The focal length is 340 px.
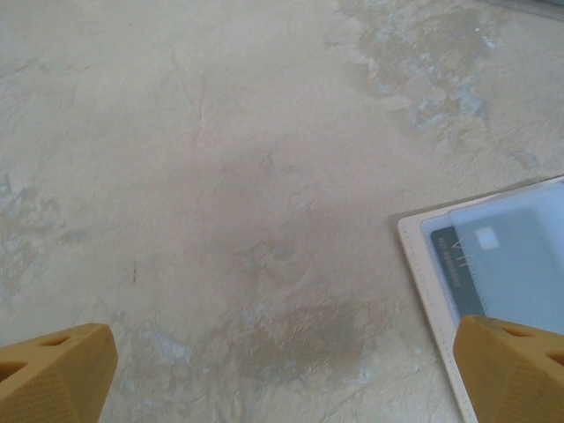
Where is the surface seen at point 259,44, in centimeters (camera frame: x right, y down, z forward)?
(-1.3, -11.5, 23.9)

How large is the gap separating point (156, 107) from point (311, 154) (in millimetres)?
117

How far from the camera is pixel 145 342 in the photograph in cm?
19.9

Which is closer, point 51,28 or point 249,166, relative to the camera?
point 249,166

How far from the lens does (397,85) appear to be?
8.34 inches

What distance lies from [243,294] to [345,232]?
0.07 m

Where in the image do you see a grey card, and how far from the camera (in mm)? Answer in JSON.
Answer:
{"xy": [493, 256], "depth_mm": 176}

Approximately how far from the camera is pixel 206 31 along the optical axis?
251 millimetres

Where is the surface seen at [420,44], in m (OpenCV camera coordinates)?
(0.090, -0.105, 0.216)

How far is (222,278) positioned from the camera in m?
0.20

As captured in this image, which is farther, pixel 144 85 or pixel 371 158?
pixel 144 85

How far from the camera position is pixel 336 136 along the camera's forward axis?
0.691ft

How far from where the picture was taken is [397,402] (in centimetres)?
16.8

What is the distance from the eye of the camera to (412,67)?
0.21 metres

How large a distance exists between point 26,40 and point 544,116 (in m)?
0.38

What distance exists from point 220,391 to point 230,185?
0.385 ft

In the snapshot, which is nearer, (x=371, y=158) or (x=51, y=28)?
(x=371, y=158)

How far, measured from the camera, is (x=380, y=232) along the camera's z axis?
0.19m
